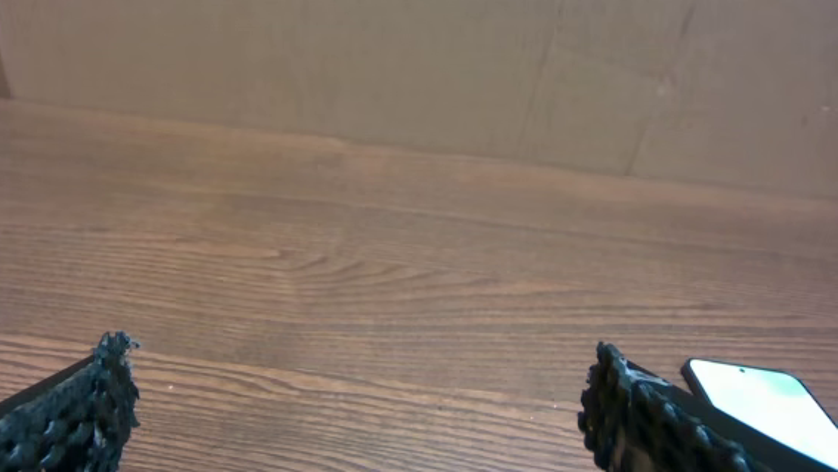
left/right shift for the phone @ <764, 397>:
Right: 266 millimeters.
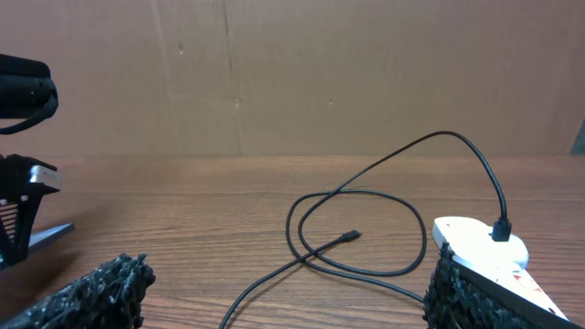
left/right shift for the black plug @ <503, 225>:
Right: 202 millimeters.
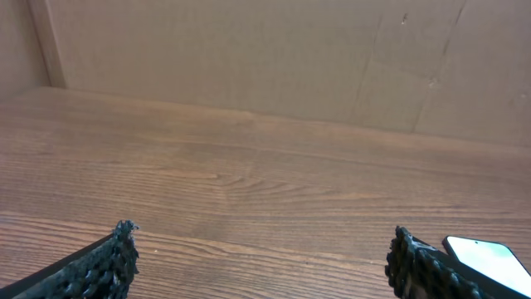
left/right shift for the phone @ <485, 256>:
Right: 262 millimeters.
